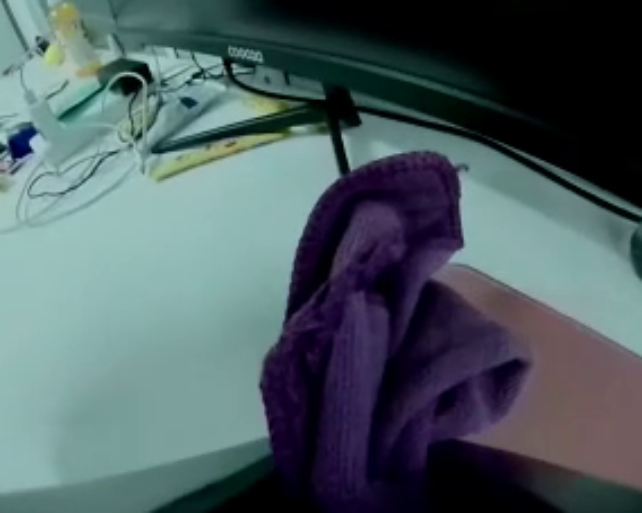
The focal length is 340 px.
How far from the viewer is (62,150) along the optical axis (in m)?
0.41

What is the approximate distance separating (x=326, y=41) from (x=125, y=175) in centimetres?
29.2

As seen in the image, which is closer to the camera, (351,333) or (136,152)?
(351,333)

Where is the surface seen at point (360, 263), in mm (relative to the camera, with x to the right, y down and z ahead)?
(11, 2, 96)

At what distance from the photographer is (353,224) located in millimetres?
102

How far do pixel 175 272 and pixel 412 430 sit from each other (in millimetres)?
232

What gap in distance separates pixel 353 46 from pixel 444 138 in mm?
190

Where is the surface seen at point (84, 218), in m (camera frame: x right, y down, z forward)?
(-0.248, -0.042, 0.329)

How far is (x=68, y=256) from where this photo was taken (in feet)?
0.98

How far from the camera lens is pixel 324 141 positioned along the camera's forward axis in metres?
0.34

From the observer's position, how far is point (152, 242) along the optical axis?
0.942 ft

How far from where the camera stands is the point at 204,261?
26.4cm

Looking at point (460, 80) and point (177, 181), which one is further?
point (177, 181)

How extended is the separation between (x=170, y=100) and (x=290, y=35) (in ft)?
0.94

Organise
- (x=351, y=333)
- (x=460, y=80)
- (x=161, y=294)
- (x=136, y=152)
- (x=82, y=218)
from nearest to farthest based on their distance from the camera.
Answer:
(x=351, y=333), (x=460, y=80), (x=161, y=294), (x=82, y=218), (x=136, y=152)

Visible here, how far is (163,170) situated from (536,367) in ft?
1.23

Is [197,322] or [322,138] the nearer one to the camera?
[197,322]

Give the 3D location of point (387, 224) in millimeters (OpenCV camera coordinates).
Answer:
(20, -10, 102)

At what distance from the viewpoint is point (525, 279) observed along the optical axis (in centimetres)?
21.0

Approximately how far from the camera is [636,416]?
0.448ft

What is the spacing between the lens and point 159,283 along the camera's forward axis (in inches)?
10.12

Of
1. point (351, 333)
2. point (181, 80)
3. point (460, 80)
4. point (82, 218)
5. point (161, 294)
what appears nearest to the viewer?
point (351, 333)

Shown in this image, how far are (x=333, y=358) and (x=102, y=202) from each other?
1.185 feet
